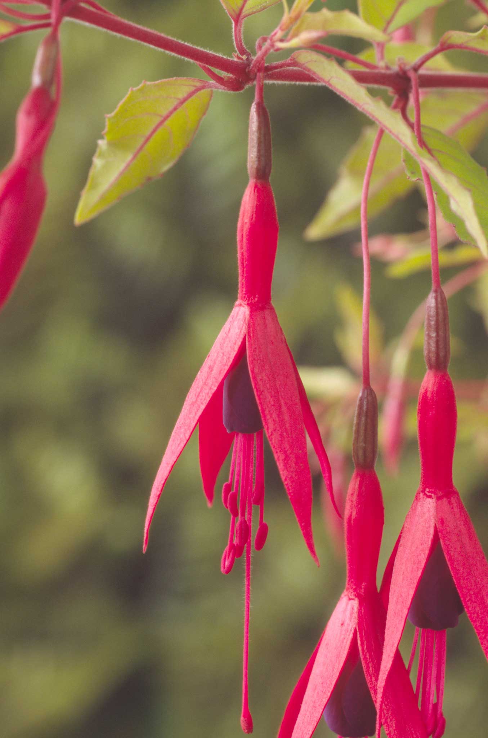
Seen from the camera, the red stem @ (366,257) lies at a depth of 10.7 cm.
Between the red stem @ (366,257) and the green leaf @ (142,140), the distance is 2.5 cm.
The red sepal @ (281,412) appears at a camera distance of 9.3 cm.
The distance from the camera to the green leaf @ (142,140) is 10.9 cm.
A straight line from the surface at (353,612) to the red sepal @ (281,412) would be 2.1 cm long.
The depth of the surface at (233,418) is 10.0 cm.
The surface at (51,48) and the surface at (233,418) are 3.5 cm apart.
From where the picture was taken, the surface at (353,612) is about 10.1 cm away.
